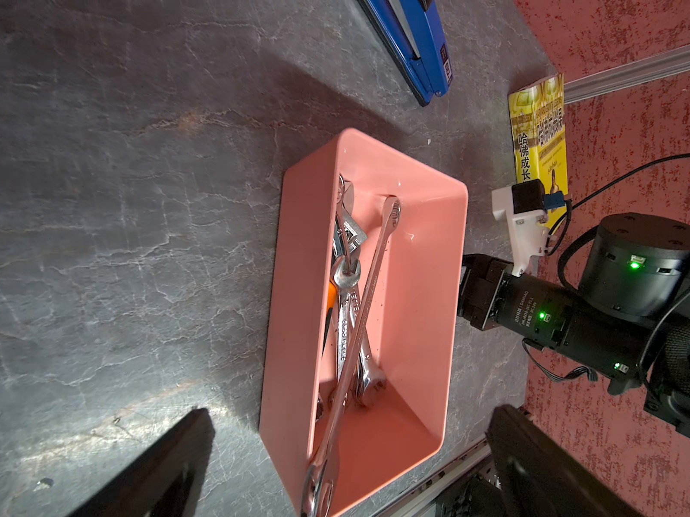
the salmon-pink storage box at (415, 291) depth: 300 millimetres.
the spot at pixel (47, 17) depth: 153 millimetres.
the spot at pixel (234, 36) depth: 211 millimetres.
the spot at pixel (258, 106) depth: 226 millimetres.
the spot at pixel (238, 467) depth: 237 millimetres.
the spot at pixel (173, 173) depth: 194 millimetres.
